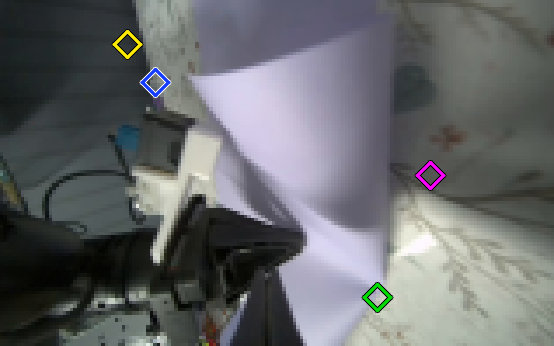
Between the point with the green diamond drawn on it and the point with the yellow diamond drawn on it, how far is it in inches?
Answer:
Around 25.1 inches
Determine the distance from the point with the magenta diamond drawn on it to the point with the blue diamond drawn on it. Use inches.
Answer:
Around 20.5 inches
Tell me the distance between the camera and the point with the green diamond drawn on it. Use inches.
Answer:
Around 4.9 inches
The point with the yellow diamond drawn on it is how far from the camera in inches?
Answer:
Around 18.1 inches
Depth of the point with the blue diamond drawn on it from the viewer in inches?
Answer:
Around 17.4 inches
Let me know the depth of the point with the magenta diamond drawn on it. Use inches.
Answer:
Around 3.5 inches
